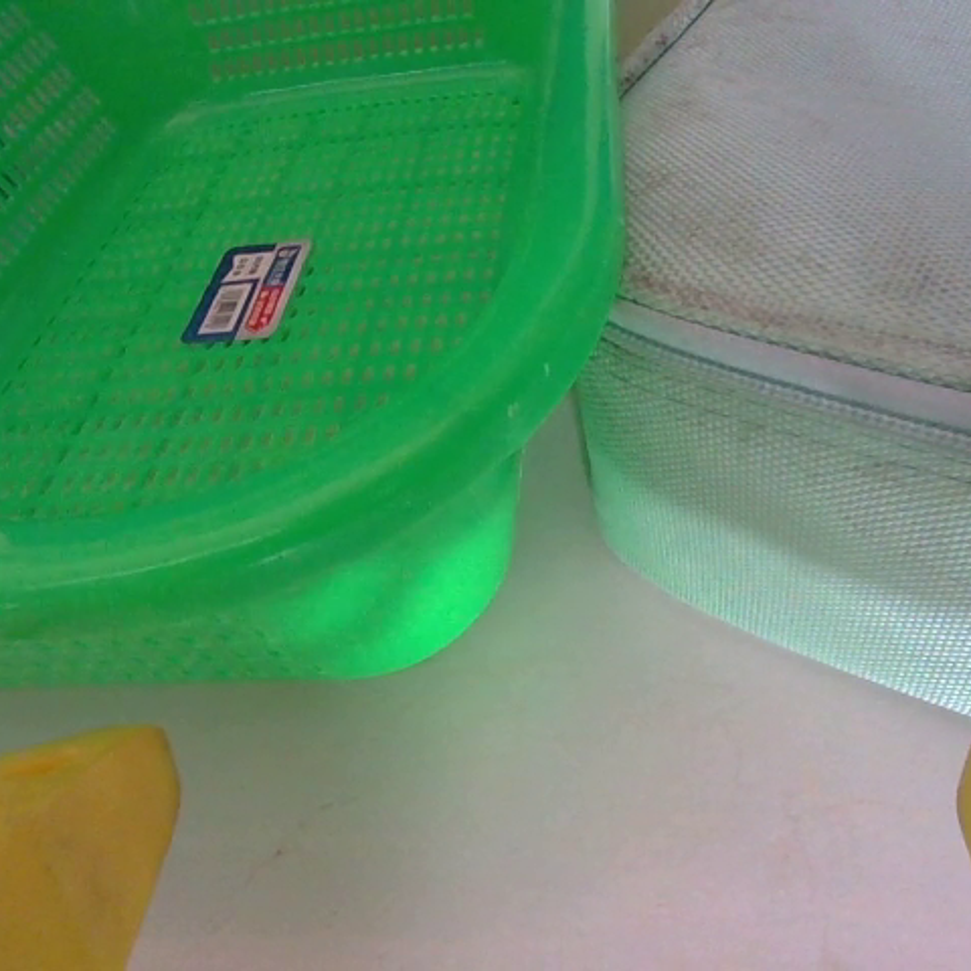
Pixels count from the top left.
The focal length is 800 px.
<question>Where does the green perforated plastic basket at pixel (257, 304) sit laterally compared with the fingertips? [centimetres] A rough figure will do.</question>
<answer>For the green perforated plastic basket at pixel (257, 304): 11 centimetres left.</answer>
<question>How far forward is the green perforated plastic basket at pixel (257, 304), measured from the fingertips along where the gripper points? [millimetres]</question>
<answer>205 millimetres forward.</answer>
